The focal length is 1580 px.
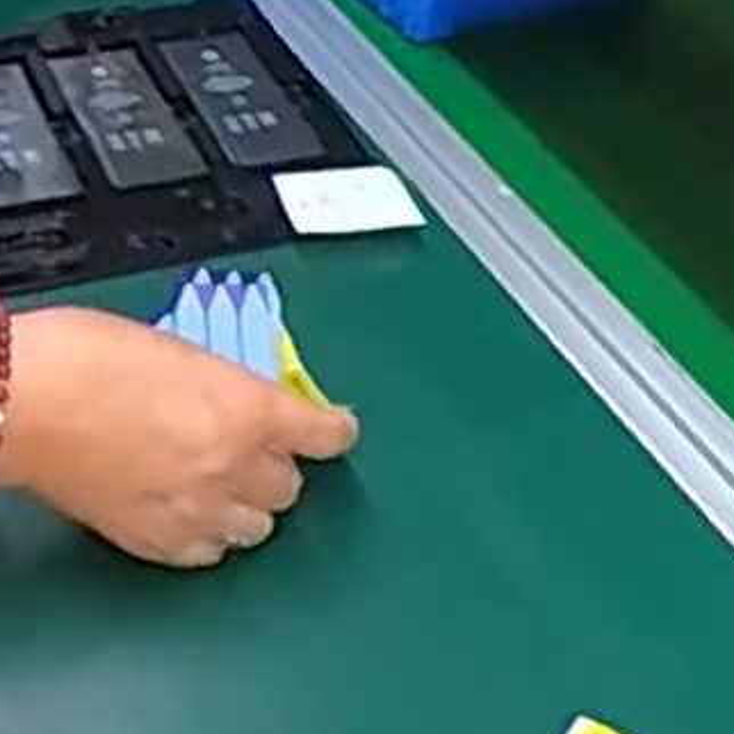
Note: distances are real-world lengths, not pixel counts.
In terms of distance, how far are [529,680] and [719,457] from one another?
13.9cm

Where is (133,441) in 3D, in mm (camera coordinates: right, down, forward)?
(-78, 25, 523)

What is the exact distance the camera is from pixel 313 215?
2.392 ft

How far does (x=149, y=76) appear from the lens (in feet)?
2.603

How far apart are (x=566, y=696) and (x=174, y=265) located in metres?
0.257

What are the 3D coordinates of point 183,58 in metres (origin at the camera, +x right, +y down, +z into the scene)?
(-0.095, -0.161, 0.810)

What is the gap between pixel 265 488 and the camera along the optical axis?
560 millimetres

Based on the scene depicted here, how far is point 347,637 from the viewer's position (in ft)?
1.873

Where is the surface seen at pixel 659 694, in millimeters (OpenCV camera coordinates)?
(98, 111, 559)

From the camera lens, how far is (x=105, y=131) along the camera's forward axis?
0.758m

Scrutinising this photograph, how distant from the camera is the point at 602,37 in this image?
975mm

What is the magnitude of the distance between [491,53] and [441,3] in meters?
0.153

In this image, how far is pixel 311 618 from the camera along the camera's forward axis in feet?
1.885

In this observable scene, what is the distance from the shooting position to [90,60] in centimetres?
79.4

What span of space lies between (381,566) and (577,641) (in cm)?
7.5

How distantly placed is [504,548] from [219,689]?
0.121 meters

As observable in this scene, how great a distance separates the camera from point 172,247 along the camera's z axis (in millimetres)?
695
